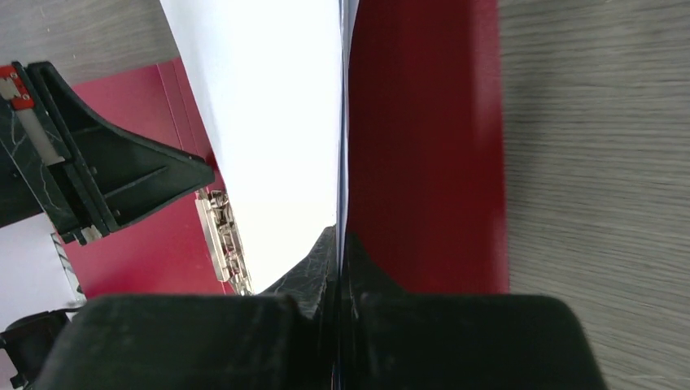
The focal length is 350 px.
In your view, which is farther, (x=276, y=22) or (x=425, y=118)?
(x=276, y=22)

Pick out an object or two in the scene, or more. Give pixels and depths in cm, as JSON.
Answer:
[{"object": "sheets", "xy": [268, 98], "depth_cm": 21.9}, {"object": "folder", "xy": [422, 145], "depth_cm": 16.9}]

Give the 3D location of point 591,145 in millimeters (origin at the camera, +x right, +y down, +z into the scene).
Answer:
(93, -19, 132)

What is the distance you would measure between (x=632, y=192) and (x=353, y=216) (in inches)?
4.95

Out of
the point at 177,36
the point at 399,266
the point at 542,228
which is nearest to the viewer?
the point at 542,228

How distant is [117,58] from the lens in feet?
1.04

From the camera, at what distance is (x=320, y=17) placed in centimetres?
18.0

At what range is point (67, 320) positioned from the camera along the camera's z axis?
44.6 centimetres

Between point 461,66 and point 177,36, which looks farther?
point 177,36

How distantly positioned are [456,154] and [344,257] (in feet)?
0.28

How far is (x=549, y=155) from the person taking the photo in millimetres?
142

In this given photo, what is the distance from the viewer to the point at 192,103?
27.1cm

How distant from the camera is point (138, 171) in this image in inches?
8.96

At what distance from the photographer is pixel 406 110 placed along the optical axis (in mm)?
168

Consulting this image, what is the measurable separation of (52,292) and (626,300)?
889 mm

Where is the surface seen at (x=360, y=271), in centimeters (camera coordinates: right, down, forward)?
(0.4, 2.0, 9.5)

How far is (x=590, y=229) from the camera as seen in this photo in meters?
0.14

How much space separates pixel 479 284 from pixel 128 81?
323 millimetres
